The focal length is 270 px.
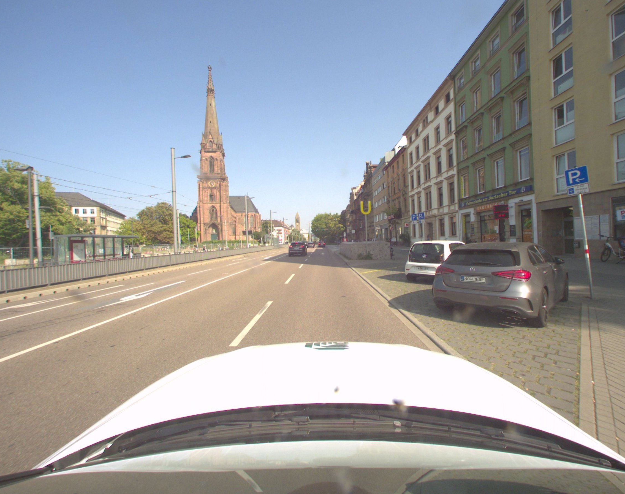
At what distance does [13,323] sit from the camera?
19.5ft

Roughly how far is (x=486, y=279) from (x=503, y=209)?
17348 mm

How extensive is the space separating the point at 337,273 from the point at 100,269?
38.7ft

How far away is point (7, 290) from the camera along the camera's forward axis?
9812 millimetres

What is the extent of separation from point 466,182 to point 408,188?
1486 cm

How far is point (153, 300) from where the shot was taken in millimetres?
7613

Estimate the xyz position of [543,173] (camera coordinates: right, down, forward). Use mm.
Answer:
(13774, -4340, 15232)

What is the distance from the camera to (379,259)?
20.2 meters

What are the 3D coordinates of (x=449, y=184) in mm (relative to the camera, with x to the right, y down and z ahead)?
(14287, -6391, 27063)

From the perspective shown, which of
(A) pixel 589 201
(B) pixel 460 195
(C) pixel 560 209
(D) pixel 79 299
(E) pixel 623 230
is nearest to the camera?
(D) pixel 79 299

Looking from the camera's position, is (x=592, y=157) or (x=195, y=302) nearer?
(x=195, y=302)

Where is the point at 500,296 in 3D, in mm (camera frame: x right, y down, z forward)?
(2998, 776, 4136)

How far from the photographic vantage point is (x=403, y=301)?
638 centimetres

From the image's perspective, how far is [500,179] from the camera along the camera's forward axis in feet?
65.3

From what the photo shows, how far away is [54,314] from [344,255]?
20.8 meters

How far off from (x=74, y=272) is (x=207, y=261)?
13474 mm

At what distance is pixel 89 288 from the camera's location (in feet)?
38.0

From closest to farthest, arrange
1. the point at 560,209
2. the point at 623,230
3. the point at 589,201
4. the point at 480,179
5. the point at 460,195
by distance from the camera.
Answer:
the point at 623,230, the point at 589,201, the point at 560,209, the point at 480,179, the point at 460,195

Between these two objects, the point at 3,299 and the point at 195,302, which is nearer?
the point at 195,302

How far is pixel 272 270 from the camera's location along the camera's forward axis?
1449 cm

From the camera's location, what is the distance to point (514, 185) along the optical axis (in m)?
17.6

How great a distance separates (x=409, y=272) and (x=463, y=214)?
1916 cm

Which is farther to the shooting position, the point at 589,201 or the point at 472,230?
the point at 472,230
